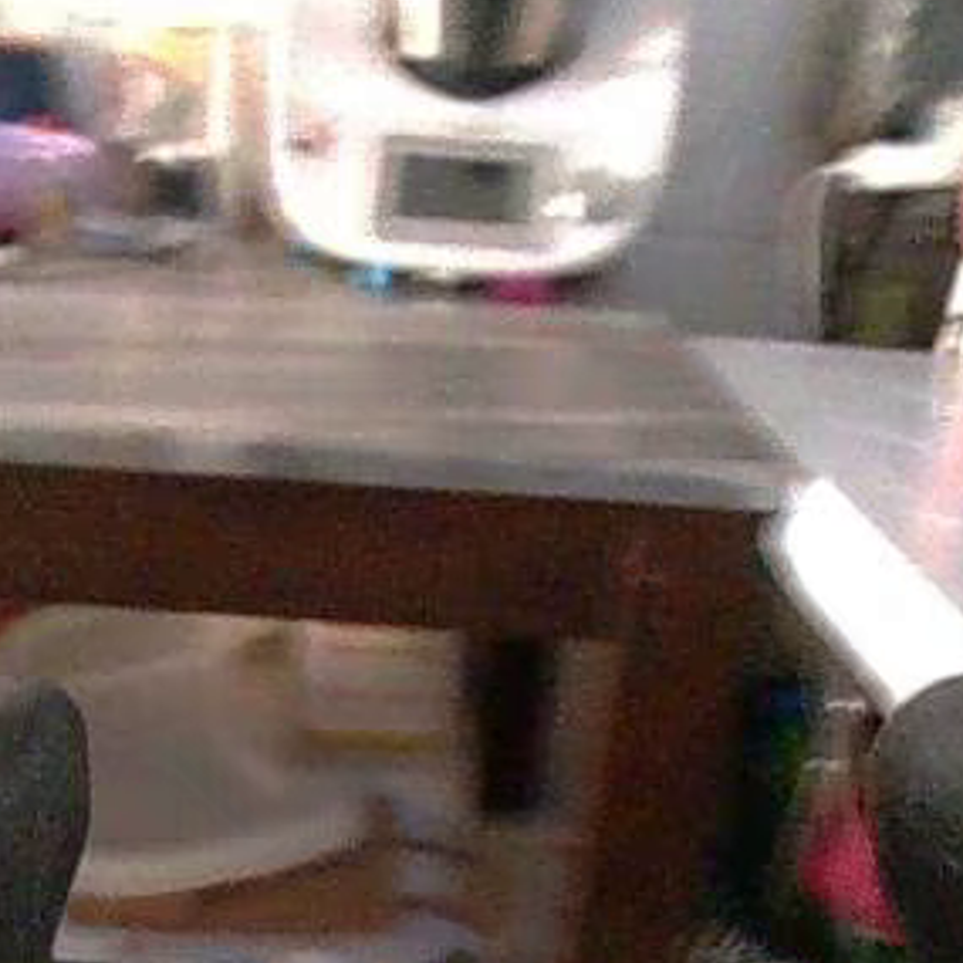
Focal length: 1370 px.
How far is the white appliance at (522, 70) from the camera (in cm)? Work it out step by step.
Physical size ≈ 28.9 cm
Opposite edges: (268, 70), (684, 70)
Size in pixels = 684 - 268 = 416 px
Depth = focal length · physical size / size in pixels = 1370 · 28.9 / 416 = 95.2 cm
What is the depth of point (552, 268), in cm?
91.3
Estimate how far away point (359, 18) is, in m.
0.968
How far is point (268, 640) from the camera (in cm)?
134.6
